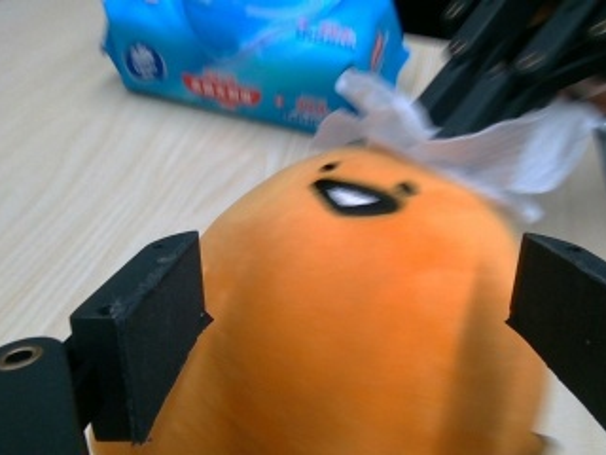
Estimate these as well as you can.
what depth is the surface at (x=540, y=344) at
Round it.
0.08m

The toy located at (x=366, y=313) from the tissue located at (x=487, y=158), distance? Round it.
0.06m

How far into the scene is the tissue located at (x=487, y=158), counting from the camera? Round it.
0.13m

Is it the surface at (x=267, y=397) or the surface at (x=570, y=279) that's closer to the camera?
the surface at (x=570, y=279)

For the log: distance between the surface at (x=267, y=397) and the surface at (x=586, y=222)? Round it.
0.24m

